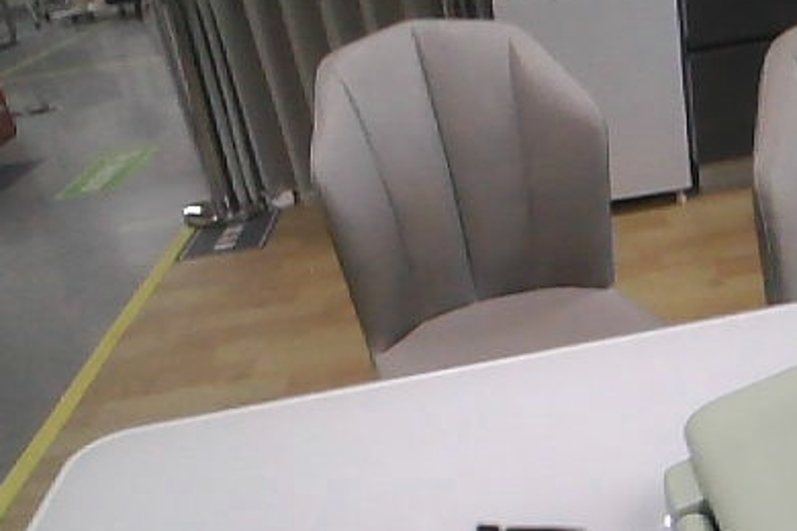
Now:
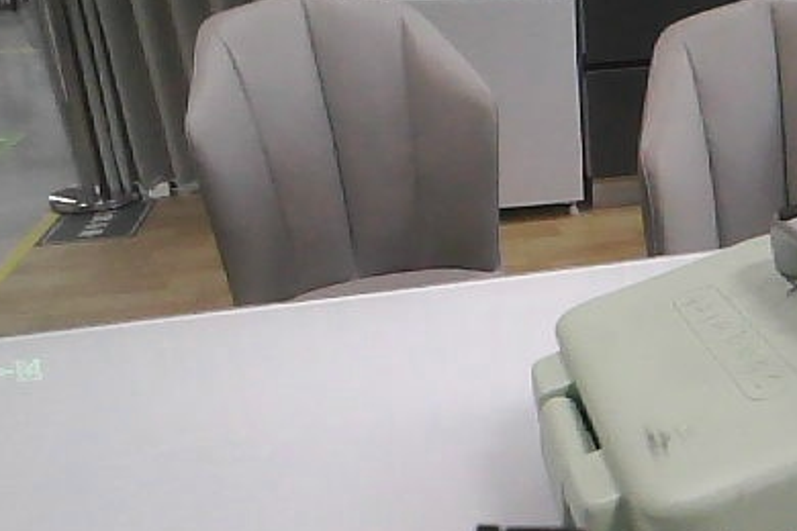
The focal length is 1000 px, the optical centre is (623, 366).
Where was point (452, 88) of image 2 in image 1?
[561, 110]
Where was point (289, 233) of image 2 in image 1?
[411, 262]
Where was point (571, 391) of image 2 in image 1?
[704, 507]
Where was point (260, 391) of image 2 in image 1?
[402, 475]
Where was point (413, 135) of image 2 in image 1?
[525, 158]
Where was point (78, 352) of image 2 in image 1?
[234, 434]
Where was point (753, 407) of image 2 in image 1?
out of view
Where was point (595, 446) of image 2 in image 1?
out of view
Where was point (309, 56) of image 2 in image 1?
[422, 87]
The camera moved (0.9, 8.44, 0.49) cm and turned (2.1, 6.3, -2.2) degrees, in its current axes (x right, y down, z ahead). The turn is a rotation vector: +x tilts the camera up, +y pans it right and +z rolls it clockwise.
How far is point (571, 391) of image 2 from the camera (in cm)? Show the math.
Match in image 1: (704, 507)
Lens distortion: small
Without the rotation = (704, 507) rotated by (-2.1, -6.3, 2.2) degrees = (588, 545)
Shift in y = 545 − 391 = 154 px
Pixels from centre = 545 − 366 = 179 px
Depth = (focal length × move down − pixels from centre × move ahead) ÷ shift = (1000 × 8.44 − 179 × 0.49) ÷ 154 = (8440 − 87.71) ÷ 154 = 8352.29 ÷ 154 = 54.2 cm
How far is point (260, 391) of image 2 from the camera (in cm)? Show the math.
Match in image 1: (402, 475)
Lens distortion: small
Without the rotation = (402, 475) rotated by (-2.1, -6.3, 2.2) degrees = (277, 505)
Shift in y = 505 − 391 = 114 px
Pixels from centre = 505 − 366 = 139 px
Depth = (focal length × move down − pixels from centre × move ahead) ÷ shift = (1000 × 8.44 − 139 × 0.49) ÷ 114 = (8440 − 68.11) ÷ 114 = 8371.89 ÷ 114 = 73.4 cm
